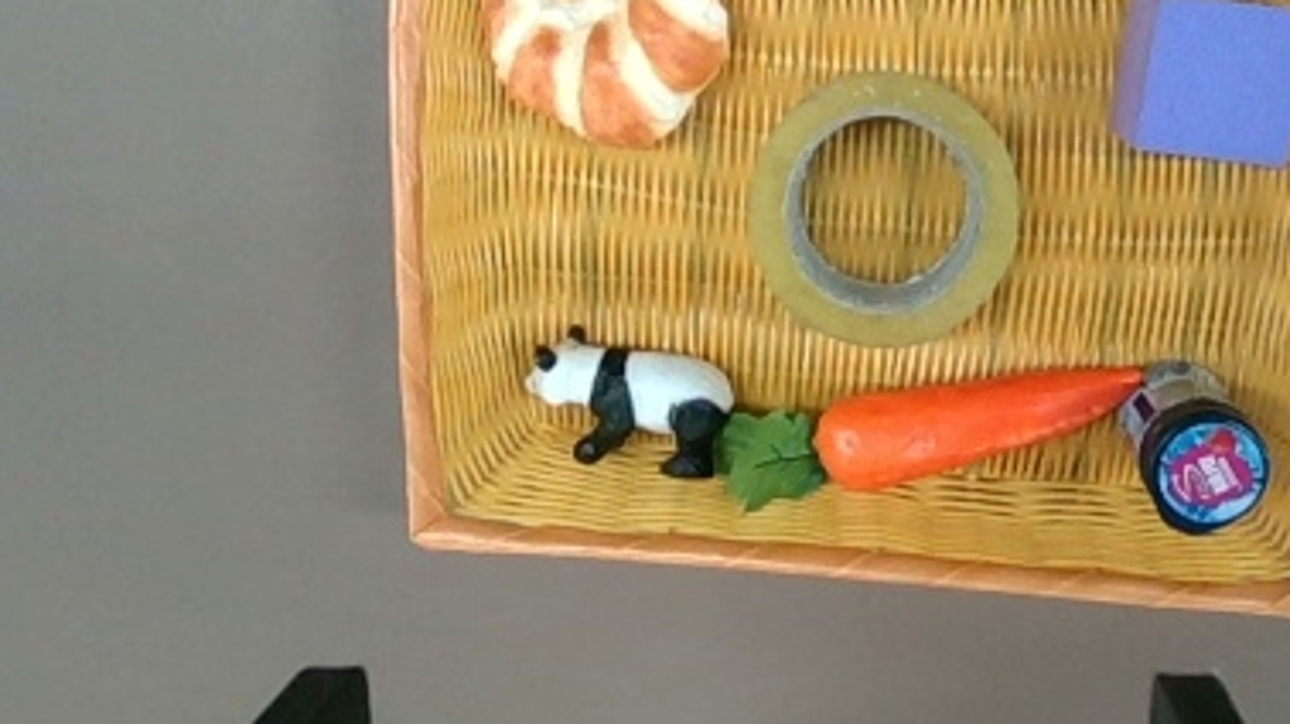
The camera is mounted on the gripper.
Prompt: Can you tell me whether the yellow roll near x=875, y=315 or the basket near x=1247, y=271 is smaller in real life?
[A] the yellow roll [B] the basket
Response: [A] the yellow roll

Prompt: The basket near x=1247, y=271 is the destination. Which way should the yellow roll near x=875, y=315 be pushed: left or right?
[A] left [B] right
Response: [B] right

